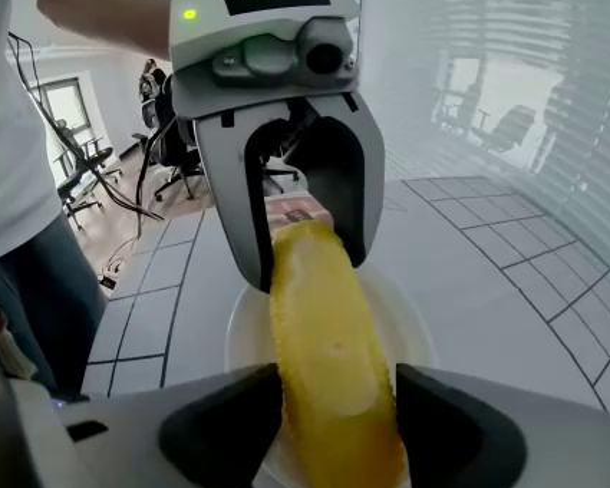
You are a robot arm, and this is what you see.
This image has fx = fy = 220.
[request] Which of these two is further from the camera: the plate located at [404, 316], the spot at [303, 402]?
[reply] plate located at [404, 316]
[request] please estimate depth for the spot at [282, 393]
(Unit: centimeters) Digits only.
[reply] 8.3
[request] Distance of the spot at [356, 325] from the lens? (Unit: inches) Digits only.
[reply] 3.5
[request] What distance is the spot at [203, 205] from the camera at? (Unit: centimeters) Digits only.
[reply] 178.5
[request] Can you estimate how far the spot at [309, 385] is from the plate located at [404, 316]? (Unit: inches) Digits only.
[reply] 3.5
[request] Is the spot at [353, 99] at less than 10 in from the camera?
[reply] yep
